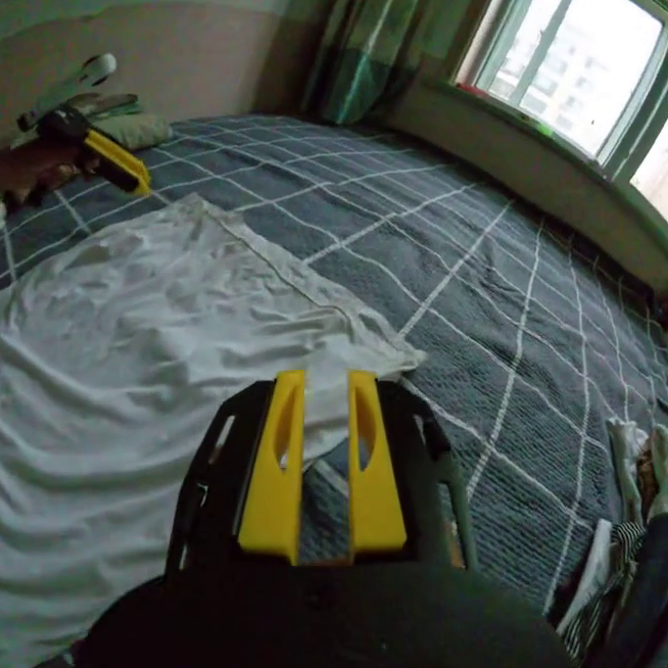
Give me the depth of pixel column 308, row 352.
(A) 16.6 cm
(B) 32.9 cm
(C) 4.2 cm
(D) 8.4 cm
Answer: (B) 32.9 cm
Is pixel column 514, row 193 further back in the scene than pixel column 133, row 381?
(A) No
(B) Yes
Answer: (B) Yes
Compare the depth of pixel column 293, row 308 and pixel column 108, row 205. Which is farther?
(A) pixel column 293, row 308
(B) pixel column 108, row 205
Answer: (B) pixel column 108, row 205
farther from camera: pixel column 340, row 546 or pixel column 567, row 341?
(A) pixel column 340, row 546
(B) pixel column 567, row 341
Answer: (B) pixel column 567, row 341
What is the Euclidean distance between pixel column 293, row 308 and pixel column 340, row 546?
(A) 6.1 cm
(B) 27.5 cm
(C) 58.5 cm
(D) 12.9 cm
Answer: (B) 27.5 cm
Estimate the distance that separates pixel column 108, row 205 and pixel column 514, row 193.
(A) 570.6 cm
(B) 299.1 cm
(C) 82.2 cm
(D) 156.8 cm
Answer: (D) 156.8 cm
